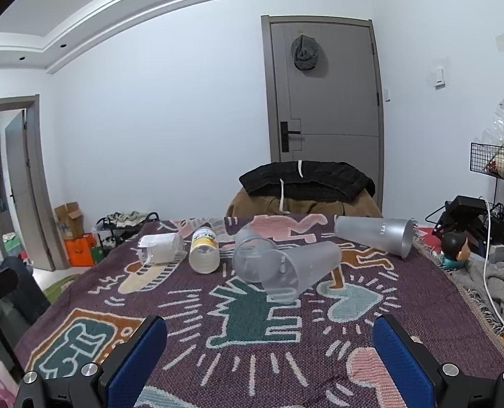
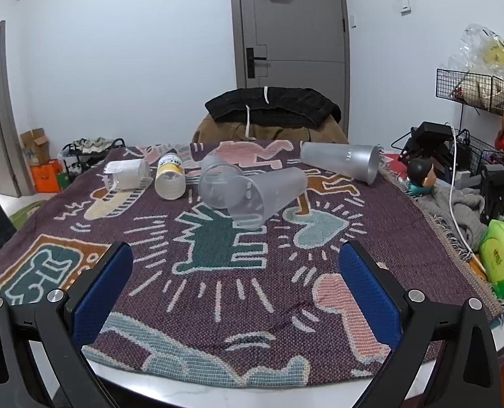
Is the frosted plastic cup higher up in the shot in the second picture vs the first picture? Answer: yes
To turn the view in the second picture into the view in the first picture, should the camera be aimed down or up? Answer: up
